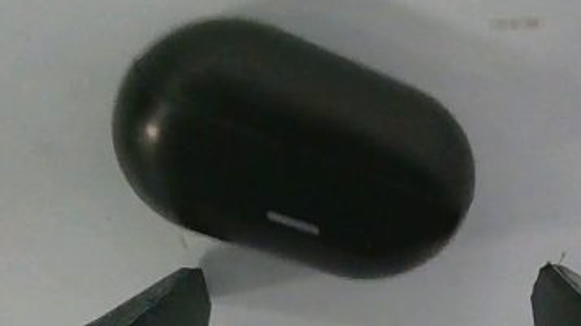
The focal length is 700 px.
Looking at this picture, how long is the closed black charging case (meters)? Tell me briefly. Answer: About 0.066 m, I think.
Can you estimate how wide the closed black charging case actually is (meters)? Tell me briefly. Answer: 0.038 m wide.
